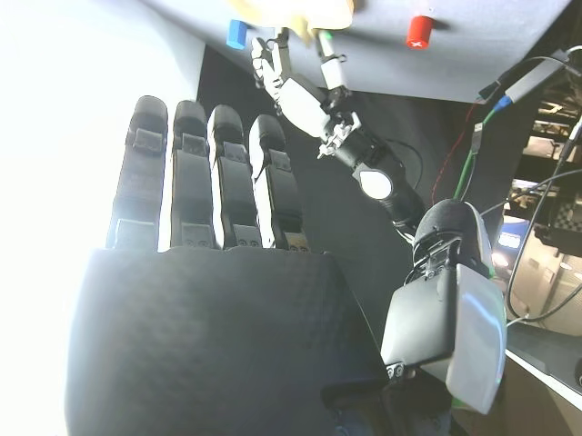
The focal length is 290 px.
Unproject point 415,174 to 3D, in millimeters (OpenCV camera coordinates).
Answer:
(323, -157, 758)

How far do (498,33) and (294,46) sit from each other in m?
0.332

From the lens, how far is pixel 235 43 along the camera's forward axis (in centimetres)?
46.3

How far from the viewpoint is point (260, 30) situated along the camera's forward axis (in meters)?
0.478

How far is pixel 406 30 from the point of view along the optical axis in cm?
42.7

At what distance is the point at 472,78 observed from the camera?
54.5 centimetres

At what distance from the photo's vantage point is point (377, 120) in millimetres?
763

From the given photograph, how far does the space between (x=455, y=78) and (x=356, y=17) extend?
0.891 ft

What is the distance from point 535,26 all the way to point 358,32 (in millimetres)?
243

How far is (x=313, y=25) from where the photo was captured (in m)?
0.429

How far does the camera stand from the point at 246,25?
0.468 meters

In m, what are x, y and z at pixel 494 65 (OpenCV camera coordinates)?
(0.352, -0.294, 0.482)

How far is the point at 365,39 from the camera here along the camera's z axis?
478mm

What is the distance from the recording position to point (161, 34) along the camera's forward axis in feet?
1.582

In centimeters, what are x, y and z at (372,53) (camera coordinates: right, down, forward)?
(14.7, -33.3, 52.2)

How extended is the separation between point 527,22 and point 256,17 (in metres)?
0.372

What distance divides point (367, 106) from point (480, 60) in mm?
316
